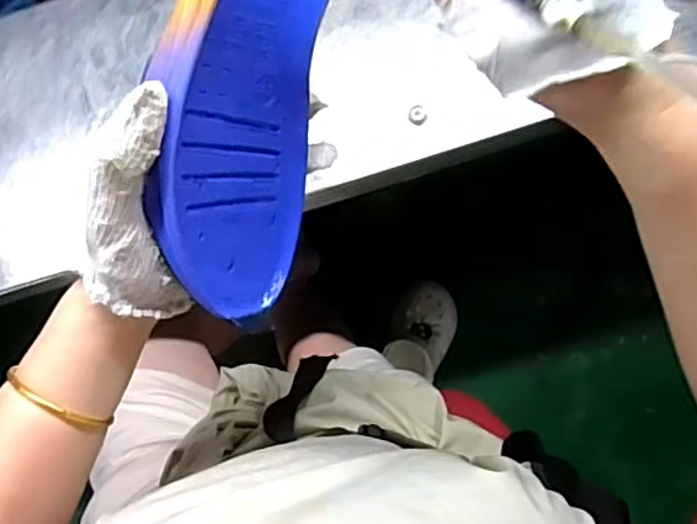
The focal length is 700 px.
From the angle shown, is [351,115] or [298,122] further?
[351,115]

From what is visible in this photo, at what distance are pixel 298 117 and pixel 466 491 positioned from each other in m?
0.20

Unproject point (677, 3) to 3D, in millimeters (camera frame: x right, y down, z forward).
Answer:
(279, -219, 636)

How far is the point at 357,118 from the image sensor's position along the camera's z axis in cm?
61.0

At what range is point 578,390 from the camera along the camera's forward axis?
129.8 cm

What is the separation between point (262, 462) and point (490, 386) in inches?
40.65

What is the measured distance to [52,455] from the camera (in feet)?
1.15

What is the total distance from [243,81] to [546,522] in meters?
0.24

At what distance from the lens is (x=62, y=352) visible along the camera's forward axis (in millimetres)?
352

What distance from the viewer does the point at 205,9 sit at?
0.30m

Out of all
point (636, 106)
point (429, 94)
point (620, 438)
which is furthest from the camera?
point (620, 438)

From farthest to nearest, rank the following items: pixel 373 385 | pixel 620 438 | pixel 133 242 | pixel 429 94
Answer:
pixel 620 438 > pixel 429 94 > pixel 373 385 > pixel 133 242

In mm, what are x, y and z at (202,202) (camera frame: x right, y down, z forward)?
(-73, -28, 341)

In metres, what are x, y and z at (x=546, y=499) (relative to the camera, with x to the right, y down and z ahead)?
(0.082, 0.101, 0.295)

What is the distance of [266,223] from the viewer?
1.251 feet

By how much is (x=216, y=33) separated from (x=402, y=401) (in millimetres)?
294

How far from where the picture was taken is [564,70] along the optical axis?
271mm

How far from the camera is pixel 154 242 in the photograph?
1.083 ft

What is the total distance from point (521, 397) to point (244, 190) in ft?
3.42

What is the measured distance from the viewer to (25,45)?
0.61 meters

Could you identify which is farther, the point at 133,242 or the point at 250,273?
the point at 250,273

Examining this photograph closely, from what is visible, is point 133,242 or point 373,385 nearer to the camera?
point 133,242

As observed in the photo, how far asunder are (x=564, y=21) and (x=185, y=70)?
0.15 m
